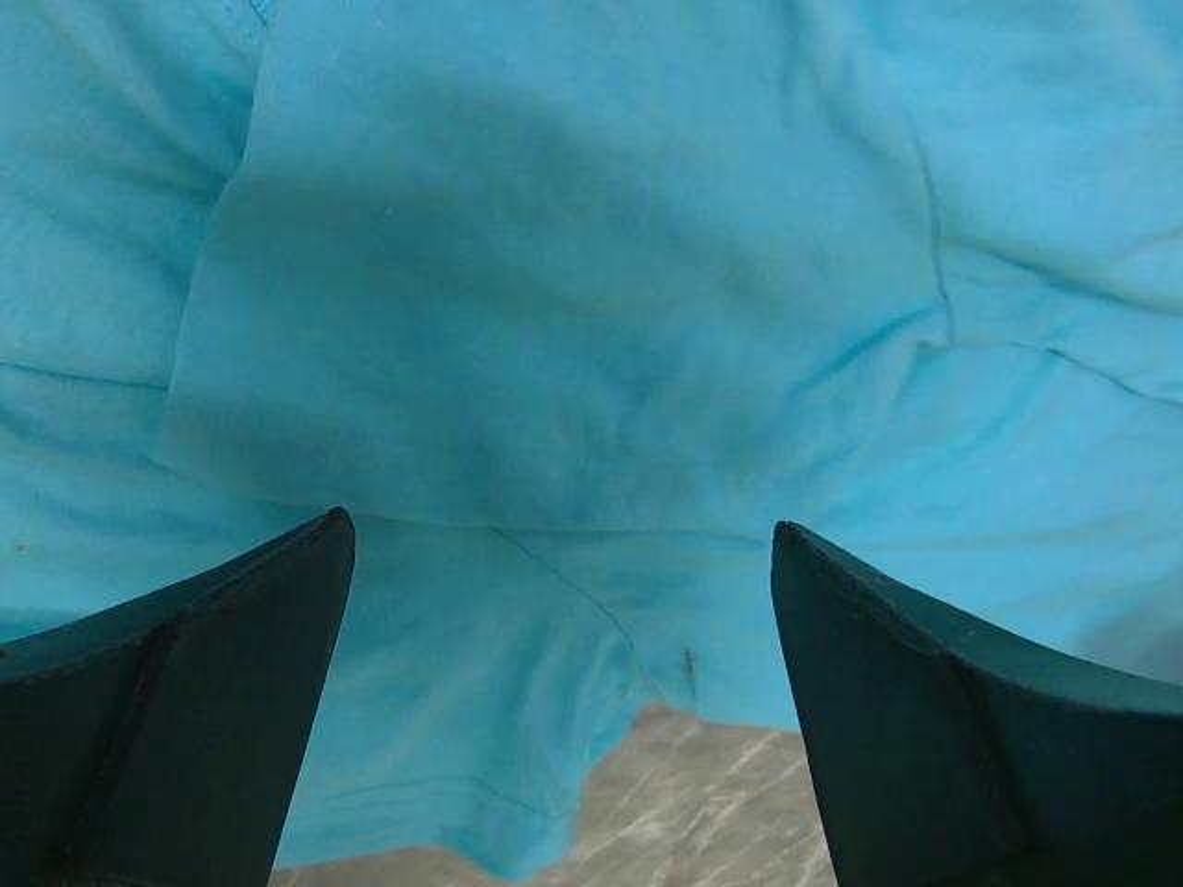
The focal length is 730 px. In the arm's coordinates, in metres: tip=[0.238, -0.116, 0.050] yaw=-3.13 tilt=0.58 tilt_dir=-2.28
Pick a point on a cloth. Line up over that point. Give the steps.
Cloth: at (581, 291)
Where the gripper would land: (506, 457)
Gap right in the image ~ 0.019 m
Gap up in the image ~ 0.041 m
Image right, in the arm's axes = (cos(yaw), sin(yaw)) = (cos(-3.13), sin(-3.13)) = (-1.000, -0.012)
Image up, in the arm's axes = (-sin(yaw), cos(yaw)) = (0.012, -1.000)
Move = gap right * image right + gap up * image up = 0.019 * (-1.000, -0.012) + 0.041 * (0.012, -1.000) = (-0.019, -0.041) m
Goal = tip + move = (0.238, -0.116) + (-0.019, -0.041) = (0.219, -0.157) m
Length of the move = sqrt((-0.019)**2 + (-0.041)**2) = 0.045 m
Lined up before the move (within 0.02 m)? 0.045 >= 0.02, so no
